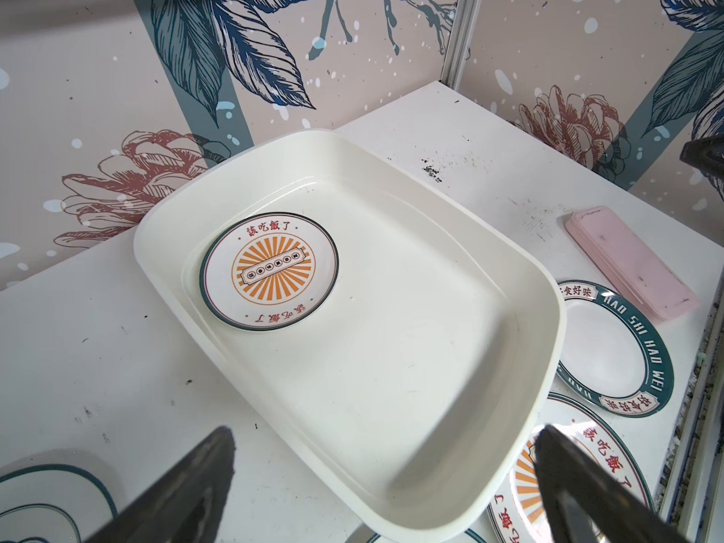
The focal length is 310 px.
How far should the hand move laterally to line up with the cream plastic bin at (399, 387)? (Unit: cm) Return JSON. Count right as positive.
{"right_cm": 2.2}
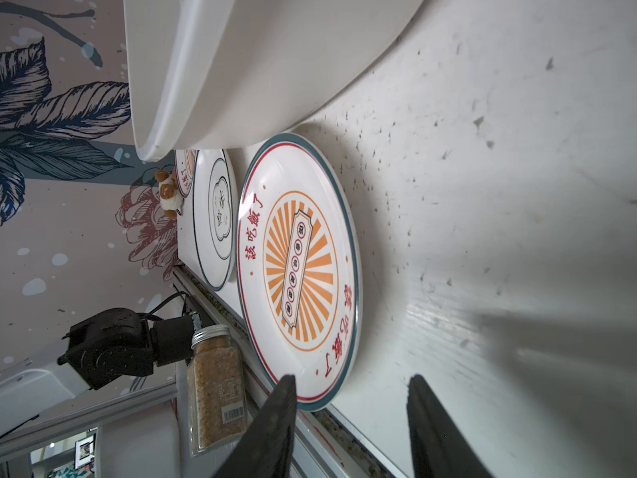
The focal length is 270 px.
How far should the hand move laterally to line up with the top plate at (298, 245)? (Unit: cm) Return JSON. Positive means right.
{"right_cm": -3.7}
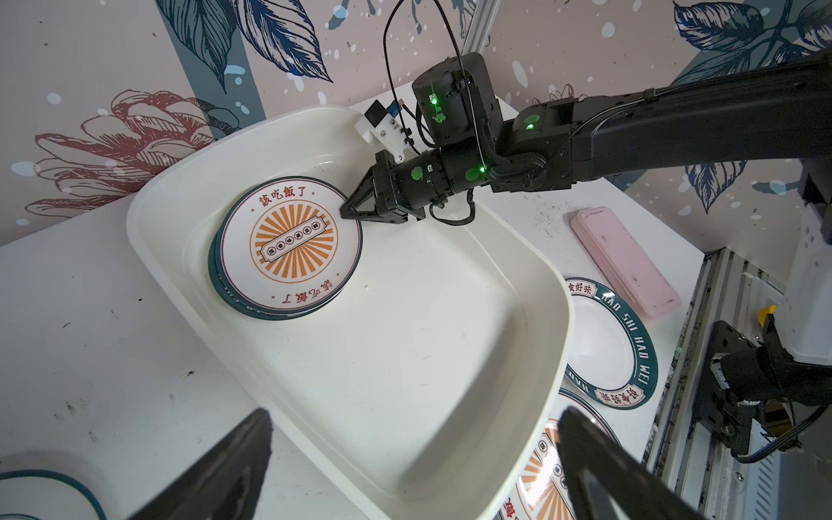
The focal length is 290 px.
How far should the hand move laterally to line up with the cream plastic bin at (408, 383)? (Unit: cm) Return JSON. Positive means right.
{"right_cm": -0.3}
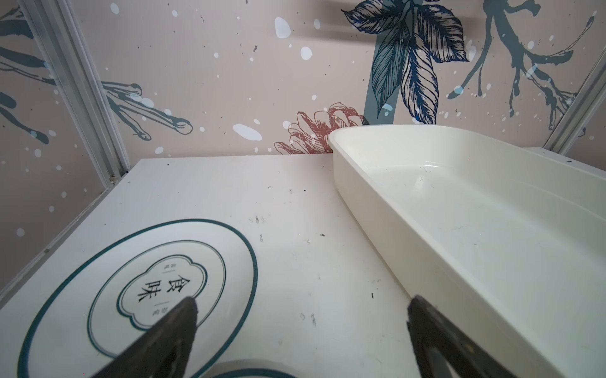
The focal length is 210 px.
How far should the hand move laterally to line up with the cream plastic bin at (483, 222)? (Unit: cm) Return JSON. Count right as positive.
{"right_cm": 28.7}
